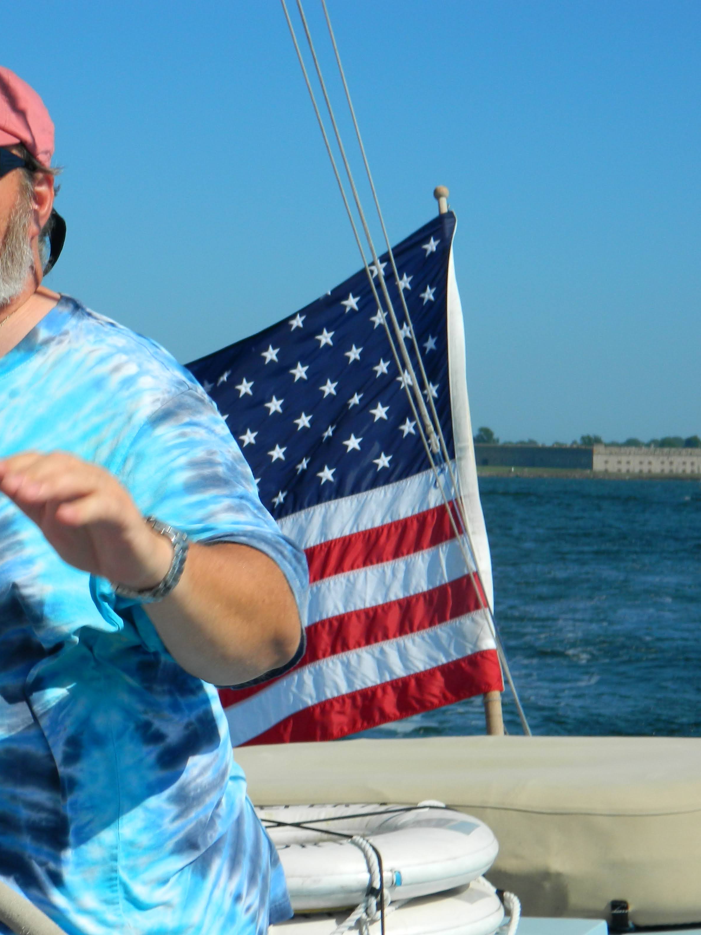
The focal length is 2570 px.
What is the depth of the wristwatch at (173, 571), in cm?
242.0
